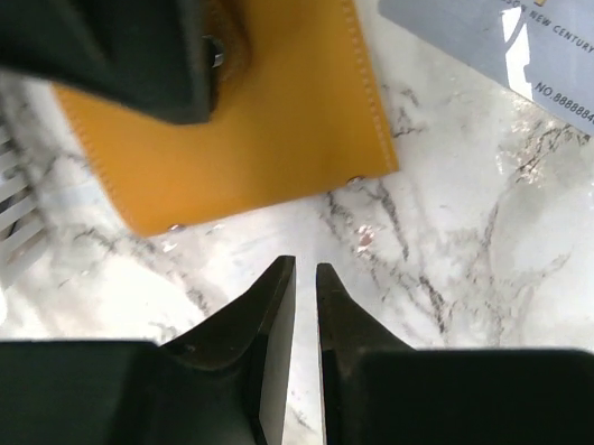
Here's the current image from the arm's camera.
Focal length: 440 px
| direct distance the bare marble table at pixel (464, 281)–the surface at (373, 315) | 41 millimetres |
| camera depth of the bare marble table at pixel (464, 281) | 175 millimetres |
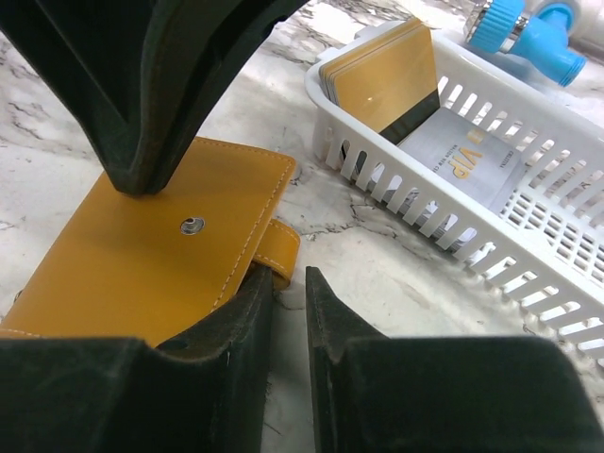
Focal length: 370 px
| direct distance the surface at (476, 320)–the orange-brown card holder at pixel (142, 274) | 139 millimetres |
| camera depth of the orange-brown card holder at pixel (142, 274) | 122 millimetres |
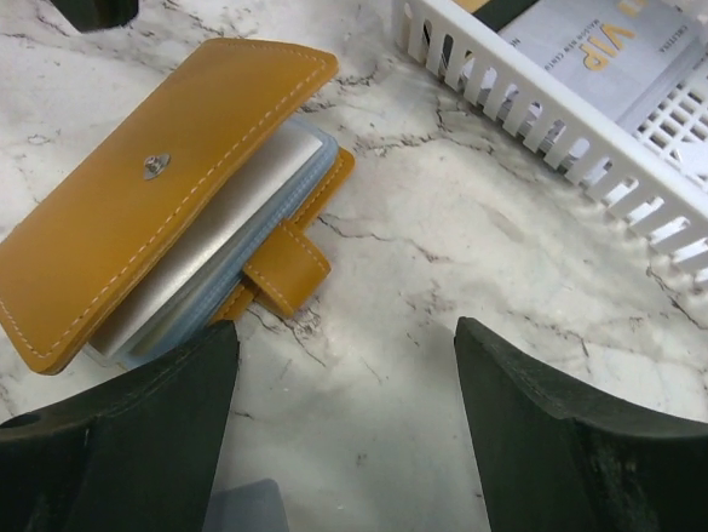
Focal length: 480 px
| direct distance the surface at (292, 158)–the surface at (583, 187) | 110 millimetres |
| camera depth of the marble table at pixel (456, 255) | 166 millimetres |
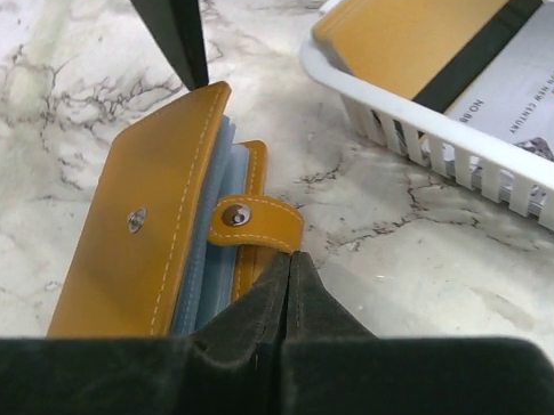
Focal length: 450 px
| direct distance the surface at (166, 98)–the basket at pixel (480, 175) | 159 millimetres |
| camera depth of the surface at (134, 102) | 238 millimetres |
